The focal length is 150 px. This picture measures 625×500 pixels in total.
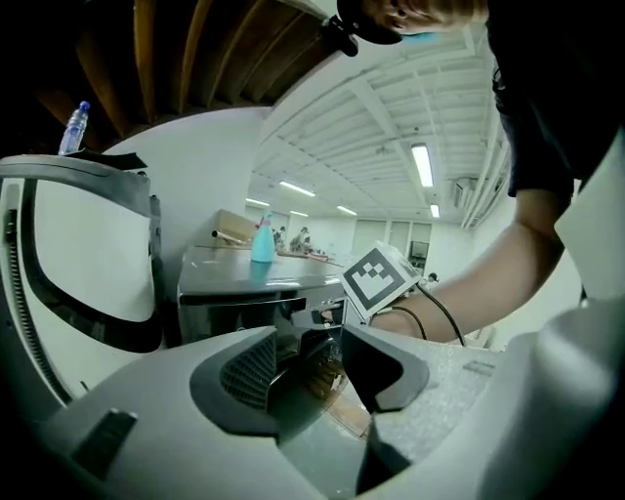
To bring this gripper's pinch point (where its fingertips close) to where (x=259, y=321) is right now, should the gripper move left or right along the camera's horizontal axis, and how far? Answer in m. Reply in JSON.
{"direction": "left", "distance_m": 0.100}

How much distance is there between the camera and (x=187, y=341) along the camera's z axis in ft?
0.562

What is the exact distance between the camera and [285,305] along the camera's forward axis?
0.271m

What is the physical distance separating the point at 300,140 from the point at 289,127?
353mm

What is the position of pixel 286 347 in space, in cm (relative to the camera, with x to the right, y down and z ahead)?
(-5.2, 20.4, 27.2)

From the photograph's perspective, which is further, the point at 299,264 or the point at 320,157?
the point at 320,157

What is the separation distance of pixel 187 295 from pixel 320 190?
15.559ft

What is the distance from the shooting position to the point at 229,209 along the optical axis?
5.071 feet

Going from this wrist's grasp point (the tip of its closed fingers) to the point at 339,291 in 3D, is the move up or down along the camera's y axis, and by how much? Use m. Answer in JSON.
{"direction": "down", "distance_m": 0.065}

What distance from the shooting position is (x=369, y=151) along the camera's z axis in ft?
7.322

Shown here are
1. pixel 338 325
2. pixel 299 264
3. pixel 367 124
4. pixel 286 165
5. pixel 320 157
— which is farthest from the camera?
pixel 286 165

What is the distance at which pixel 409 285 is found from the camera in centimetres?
12.7

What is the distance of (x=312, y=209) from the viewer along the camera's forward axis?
5.229 meters

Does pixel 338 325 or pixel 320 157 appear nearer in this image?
pixel 338 325

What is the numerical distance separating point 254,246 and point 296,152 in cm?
295.0

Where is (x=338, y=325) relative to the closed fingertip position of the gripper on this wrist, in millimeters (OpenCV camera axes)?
(27, 45, 66)

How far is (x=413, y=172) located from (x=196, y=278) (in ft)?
10.287

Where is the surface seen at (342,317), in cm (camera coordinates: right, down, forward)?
(3.9, 8.6, 17.3)

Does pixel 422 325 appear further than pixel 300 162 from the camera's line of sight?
No

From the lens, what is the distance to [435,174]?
86.39 inches

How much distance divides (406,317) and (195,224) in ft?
5.757

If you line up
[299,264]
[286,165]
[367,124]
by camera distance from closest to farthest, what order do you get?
[299,264], [367,124], [286,165]

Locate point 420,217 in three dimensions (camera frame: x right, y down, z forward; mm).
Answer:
(3864, -1157, 4456)

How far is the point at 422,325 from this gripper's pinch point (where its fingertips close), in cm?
11.6

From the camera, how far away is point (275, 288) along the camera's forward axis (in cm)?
27.3

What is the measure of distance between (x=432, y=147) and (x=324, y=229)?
4.222 metres

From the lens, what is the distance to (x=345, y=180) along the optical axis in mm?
3552
